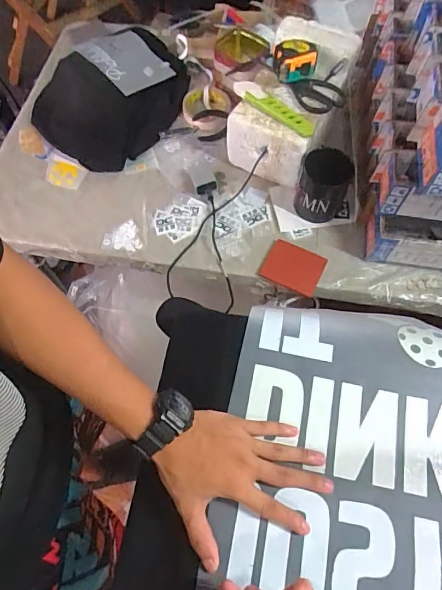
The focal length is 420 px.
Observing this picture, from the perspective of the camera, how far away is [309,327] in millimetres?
507

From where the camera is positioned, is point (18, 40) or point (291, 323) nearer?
point (291, 323)

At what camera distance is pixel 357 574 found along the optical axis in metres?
0.394

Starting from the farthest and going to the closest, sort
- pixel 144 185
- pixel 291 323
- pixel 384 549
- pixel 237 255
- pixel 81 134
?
pixel 81 134, pixel 144 185, pixel 237 255, pixel 291 323, pixel 384 549

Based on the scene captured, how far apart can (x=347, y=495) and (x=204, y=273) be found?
39.7 centimetres

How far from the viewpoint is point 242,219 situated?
735 millimetres

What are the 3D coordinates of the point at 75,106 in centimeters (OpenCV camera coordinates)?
(-30.2, -38.9, 86.1)

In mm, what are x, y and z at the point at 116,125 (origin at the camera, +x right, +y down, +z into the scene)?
(-214, -348, 853)

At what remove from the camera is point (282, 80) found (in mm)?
700

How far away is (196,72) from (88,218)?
0.433m

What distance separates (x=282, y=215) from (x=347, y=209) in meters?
0.117

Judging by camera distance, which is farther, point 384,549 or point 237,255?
point 237,255

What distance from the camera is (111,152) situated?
2.784 ft

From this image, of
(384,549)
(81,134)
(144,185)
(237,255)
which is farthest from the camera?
(81,134)

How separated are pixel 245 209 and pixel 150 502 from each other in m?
0.877

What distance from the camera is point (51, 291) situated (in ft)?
1.216

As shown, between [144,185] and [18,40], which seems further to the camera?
[18,40]

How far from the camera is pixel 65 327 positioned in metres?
0.369

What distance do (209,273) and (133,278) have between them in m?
0.223

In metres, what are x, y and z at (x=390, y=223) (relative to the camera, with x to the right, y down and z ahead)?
(0.299, -0.126, 0.736)

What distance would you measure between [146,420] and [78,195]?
1.668ft

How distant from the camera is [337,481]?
0.430 metres

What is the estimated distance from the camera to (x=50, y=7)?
2332 mm
